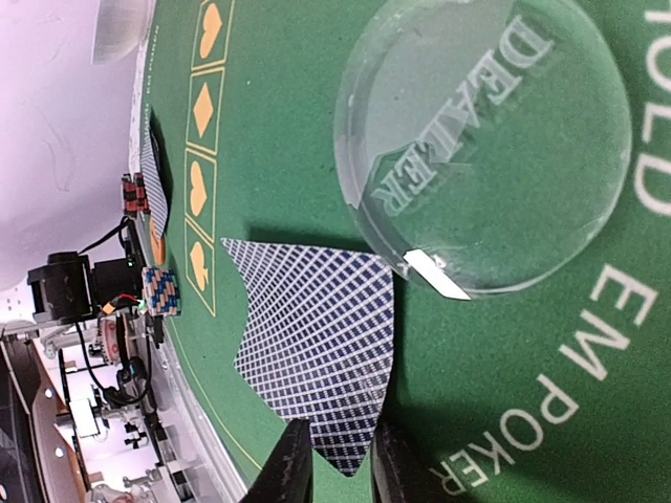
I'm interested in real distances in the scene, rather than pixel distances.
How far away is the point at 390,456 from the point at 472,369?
2.8 cm

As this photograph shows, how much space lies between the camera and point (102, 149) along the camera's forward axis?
48.5cm

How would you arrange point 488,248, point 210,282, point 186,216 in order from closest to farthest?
1. point 488,248
2. point 210,282
3. point 186,216

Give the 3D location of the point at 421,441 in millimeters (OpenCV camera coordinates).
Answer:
(22, 49, 81)

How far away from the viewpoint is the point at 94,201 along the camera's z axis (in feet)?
1.743

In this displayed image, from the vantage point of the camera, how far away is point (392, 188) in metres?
0.076

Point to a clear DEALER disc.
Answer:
(482, 137)

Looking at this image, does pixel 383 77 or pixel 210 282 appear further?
pixel 210 282

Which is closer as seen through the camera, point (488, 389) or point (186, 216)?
point (488, 389)

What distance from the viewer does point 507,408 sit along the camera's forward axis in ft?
0.202

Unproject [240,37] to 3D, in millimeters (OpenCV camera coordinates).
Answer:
(-41, -91, 131)

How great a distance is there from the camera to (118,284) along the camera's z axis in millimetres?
394

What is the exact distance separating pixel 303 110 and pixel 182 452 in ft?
1.971

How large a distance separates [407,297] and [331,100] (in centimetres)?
5.6

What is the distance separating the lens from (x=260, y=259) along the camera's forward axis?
0.399ft

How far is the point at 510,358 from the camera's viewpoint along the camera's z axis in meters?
0.061

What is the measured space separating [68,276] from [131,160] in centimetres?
19.1

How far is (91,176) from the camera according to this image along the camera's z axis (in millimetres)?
502
